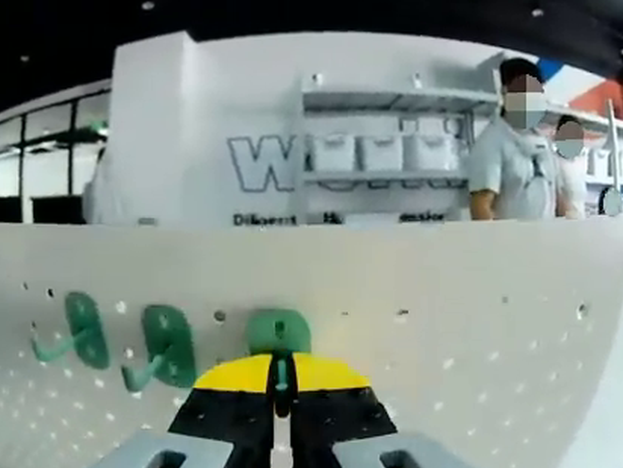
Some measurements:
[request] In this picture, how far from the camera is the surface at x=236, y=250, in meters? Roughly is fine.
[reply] 0.13
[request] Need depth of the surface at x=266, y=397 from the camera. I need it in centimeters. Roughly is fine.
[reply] 8
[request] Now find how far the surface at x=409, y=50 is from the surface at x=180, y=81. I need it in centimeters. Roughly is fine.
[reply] 198
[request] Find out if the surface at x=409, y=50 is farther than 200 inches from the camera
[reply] nope
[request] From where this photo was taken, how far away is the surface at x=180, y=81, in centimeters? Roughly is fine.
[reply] 222
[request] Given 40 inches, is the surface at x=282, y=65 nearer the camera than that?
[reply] nope
